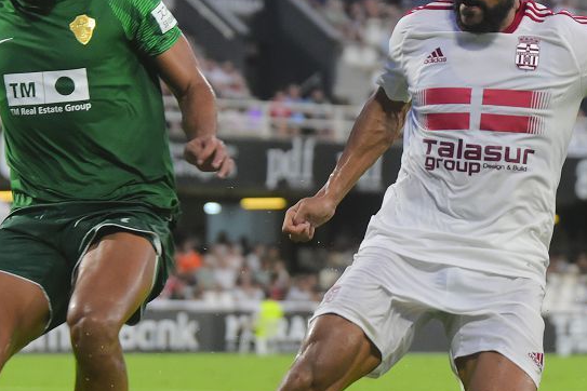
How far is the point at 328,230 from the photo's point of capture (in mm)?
72305

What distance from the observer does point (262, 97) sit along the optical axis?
72.0m

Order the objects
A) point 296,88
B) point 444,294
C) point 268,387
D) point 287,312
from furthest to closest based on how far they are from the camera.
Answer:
point 296,88 > point 287,312 > point 268,387 > point 444,294

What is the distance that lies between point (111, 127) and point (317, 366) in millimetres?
1932

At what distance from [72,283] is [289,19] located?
56.8 meters

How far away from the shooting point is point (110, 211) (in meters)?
12.2

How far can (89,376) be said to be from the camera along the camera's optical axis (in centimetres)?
1175

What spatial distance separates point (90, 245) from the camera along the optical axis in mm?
12061

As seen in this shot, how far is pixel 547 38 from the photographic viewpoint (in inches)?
462

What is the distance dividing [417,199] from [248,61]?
5928 centimetres

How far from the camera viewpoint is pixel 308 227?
439 inches

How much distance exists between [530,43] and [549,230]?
735 millimetres

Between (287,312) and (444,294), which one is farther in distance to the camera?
(287,312)

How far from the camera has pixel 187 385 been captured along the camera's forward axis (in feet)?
120

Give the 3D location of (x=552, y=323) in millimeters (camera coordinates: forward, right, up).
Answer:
(57343, 4464, -2204)

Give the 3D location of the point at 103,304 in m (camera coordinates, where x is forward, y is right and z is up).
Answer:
(11.42, -0.65, -0.37)

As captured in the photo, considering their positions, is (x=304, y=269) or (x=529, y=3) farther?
(x=304, y=269)

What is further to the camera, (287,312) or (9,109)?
(287,312)

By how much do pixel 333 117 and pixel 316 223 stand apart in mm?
50579

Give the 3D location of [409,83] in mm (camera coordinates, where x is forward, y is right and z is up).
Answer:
(11854, 411, 397)

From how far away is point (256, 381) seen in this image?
3842 centimetres

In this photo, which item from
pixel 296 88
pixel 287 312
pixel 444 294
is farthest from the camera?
pixel 296 88

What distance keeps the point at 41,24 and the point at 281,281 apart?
47.4 m
